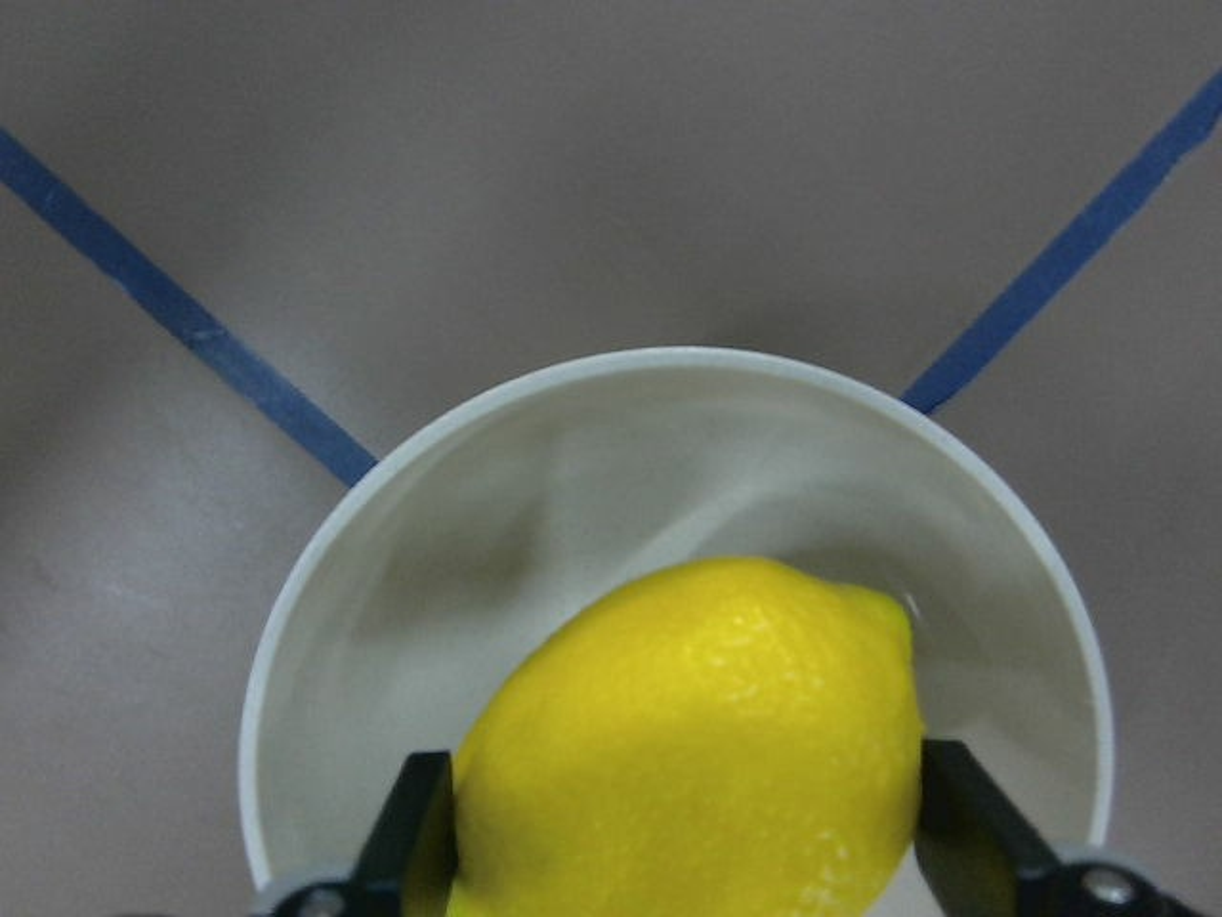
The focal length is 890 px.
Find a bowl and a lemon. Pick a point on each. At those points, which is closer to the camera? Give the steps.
Bowl: at (604, 469), depth ~ 20.2 cm
Lemon: at (701, 753), depth ~ 14.3 cm
Depths: 14.3 < 20.2
Closer to the camera: lemon
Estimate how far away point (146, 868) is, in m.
0.227
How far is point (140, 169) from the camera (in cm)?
20.9
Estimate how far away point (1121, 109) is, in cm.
21.0
